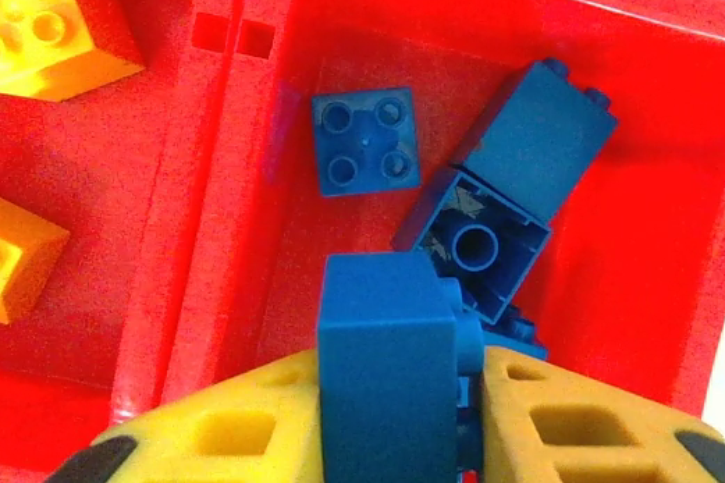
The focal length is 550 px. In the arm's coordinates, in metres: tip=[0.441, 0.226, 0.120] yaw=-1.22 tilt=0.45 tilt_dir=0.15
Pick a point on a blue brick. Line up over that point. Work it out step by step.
Blue brick: pixel (365, 130)
Spot straight below the gripper: (403, 379)
Gap right in the picture: about -0.004 m
Gap up in the picture: about 0.047 m
Picture right, in the arm's axes = (cos(yaw), sin(yaw)) = (cos(-1.22), sin(-1.22)) = (0.344, -0.939)
Picture up, in the arm's axes = (-sin(yaw), cos(yaw)) = (0.939, 0.344)
Move = gap right * picture right + gap up * picture up = -0.004 * (0.344, -0.939) + 0.047 * (0.939, 0.344) = (0.043, 0.020) m
Target = tip + move = (0.441, 0.226) + (0.043, 0.020) = (0.484, 0.246) m
Length of the move = sqrt(0.043^2 + 0.020^2) = 0.047 m
Lined up before the move (within 0.02 m)? 0.047 >= 0.02, so no
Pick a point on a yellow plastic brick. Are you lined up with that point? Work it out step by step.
Yellow plastic brick: pixel (43, 32)
Spot straight below the gripper: (403, 379)
Gap right in the picture: about -0.088 m
Gap up in the picture: about 0.073 m
Picture right, in the arm's axes = (cos(yaw), sin(yaw)) = (cos(-1.22), sin(-1.22)) = (0.344, -0.939)
Picture up, in the arm's axes = (-sin(yaw), cos(yaw)) = (0.939, 0.344)
Move = gap right * picture right + gap up * picture up = -0.088 * (0.344, -0.939) + 0.073 * (0.939, 0.344) = (0.038, 0.108) m
Target = tip + move = (0.441, 0.226) + (0.038, 0.108) = (0.479, 0.334) m
Length of the move = sqrt(0.038^2 + 0.108^2) = 0.114 m
Lined up (within 0.02 m)? 0.114 >= 0.02, so no
